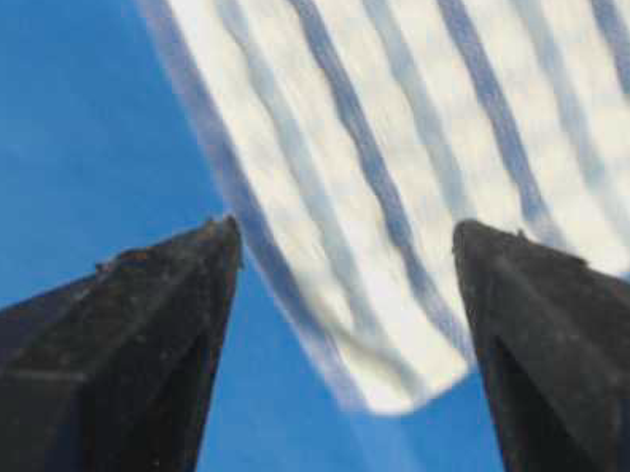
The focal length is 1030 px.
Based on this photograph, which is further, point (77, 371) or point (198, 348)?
point (198, 348)

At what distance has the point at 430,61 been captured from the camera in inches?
8.29

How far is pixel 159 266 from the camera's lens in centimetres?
12.4

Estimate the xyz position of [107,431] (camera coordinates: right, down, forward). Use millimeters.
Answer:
(-19, 18, 98)

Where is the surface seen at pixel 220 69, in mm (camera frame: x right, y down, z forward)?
(-20, -35, 216)

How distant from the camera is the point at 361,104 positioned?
0.702ft

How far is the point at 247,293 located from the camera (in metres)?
0.222

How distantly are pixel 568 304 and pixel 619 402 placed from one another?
0.060 ft

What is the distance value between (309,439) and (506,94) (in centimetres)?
8.4

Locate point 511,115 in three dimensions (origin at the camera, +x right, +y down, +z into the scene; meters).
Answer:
(0.040, -0.025, 0.208)

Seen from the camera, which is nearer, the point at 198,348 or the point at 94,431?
the point at 94,431

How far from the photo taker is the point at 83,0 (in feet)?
0.714

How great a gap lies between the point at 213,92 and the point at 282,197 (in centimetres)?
2.6

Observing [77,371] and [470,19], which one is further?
[470,19]

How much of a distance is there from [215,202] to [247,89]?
2.5cm

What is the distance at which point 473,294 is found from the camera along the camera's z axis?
0.499 feet

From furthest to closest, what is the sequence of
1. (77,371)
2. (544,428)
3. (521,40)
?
(521,40) → (544,428) → (77,371)

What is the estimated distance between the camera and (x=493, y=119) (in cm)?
20.9

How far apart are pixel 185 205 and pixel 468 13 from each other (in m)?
0.071

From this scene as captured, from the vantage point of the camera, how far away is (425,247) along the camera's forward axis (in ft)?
0.713

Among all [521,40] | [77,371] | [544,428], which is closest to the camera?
[77,371]

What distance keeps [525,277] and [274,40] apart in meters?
0.106

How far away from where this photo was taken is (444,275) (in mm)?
218
